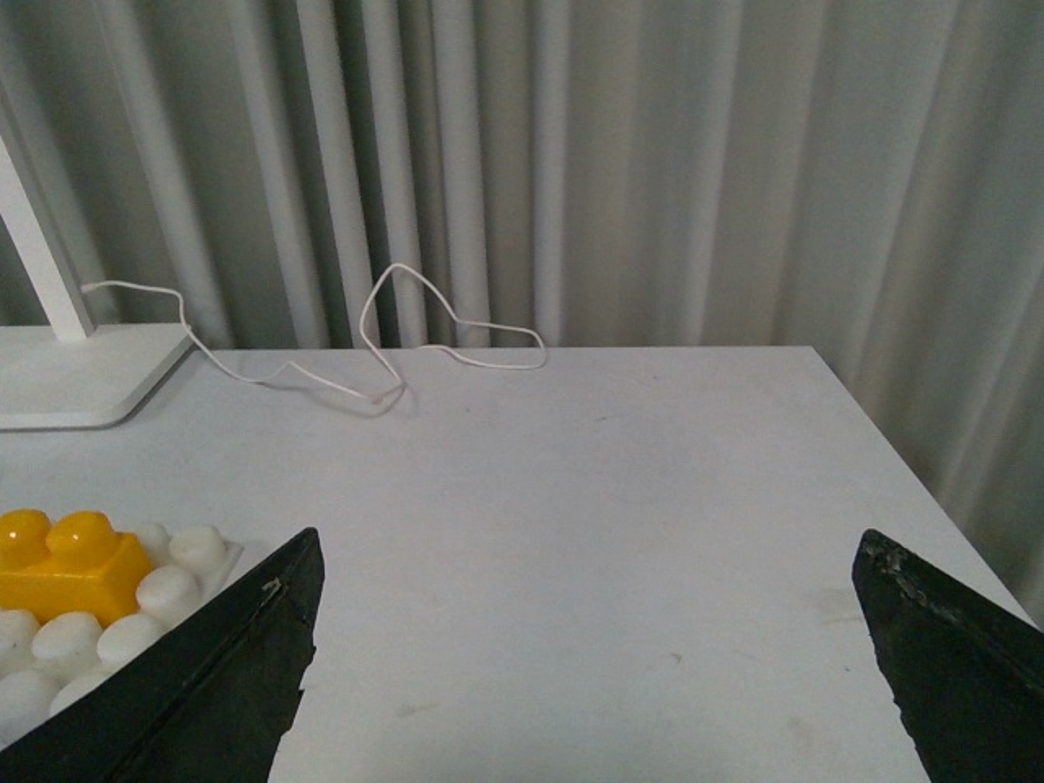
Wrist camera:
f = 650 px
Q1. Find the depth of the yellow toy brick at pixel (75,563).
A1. 11.6 in

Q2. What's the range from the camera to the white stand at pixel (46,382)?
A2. 20.4 in

